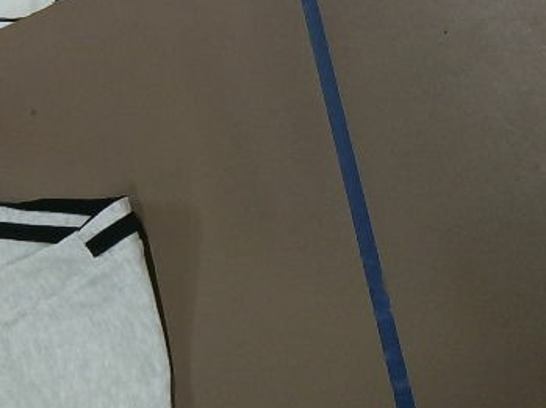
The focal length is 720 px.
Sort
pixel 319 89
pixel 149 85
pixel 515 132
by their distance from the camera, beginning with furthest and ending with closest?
pixel 149 85 → pixel 319 89 → pixel 515 132

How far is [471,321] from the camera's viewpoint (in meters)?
0.373

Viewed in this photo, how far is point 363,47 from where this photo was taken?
43.5cm

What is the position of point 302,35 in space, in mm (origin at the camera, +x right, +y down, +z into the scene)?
(19, -106, 455)

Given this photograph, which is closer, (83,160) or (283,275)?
(283,275)

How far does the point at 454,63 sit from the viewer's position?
1.344 feet

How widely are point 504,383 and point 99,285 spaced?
0.246 meters

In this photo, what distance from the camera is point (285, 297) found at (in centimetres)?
41.9

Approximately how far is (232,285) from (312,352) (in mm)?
65

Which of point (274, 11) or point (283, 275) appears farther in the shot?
point (274, 11)

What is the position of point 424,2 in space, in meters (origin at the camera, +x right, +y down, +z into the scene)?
(0.090, -0.120, 0.426)

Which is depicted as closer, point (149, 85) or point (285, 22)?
point (285, 22)

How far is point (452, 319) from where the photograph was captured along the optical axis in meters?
0.377

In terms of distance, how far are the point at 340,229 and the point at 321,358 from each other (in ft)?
0.243

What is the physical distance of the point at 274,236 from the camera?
431 millimetres

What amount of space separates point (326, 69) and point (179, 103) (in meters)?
0.103

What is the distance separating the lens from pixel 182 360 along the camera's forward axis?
1.434 feet

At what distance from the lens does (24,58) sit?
0.545 meters

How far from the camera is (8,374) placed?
48.3cm

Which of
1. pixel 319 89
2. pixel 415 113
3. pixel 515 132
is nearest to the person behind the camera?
pixel 515 132

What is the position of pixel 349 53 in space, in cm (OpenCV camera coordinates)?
(4.7, -9.2, 43.8)

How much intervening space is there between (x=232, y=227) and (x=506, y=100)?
0.177 meters

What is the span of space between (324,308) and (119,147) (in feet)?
0.602
